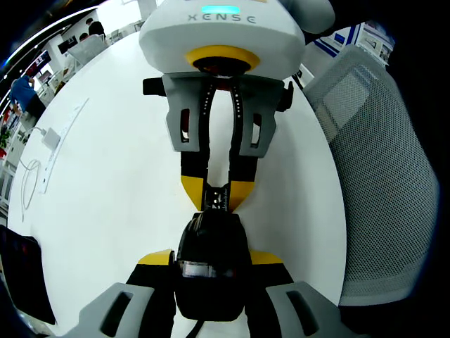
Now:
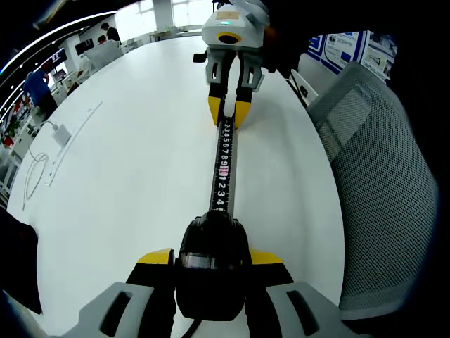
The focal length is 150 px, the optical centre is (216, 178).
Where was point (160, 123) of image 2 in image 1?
[148, 117]
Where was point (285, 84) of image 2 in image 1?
hidden
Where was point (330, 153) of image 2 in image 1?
[328, 136]
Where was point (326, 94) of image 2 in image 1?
[322, 77]
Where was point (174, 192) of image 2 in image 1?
[168, 192]
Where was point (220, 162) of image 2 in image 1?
moved
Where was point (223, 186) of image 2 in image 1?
moved
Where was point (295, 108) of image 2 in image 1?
hidden
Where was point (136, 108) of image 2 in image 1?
[123, 103]
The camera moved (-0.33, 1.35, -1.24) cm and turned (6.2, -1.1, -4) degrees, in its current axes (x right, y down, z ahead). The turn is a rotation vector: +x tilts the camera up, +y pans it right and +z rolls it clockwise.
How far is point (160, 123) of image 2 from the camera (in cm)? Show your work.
In image 1: (148, 117)
Lens distortion: too large to triangulate
Depth ≈ 24.8 cm
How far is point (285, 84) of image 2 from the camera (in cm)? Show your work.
In image 1: hidden, so can't triangulate
Depth ≈ 35.3 cm
